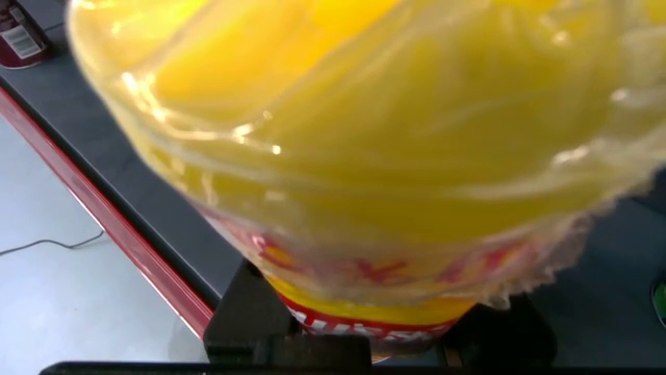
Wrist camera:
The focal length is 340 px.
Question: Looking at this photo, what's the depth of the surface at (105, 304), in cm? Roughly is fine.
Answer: Around 117 centimeters

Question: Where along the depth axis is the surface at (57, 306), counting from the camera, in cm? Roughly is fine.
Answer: Around 118 centimeters

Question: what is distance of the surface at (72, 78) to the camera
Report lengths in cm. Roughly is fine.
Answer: Around 42 centimeters

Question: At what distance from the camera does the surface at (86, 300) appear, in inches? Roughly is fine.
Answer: Around 47 inches

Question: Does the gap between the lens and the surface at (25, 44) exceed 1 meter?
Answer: No

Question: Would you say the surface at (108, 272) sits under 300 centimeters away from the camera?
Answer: Yes

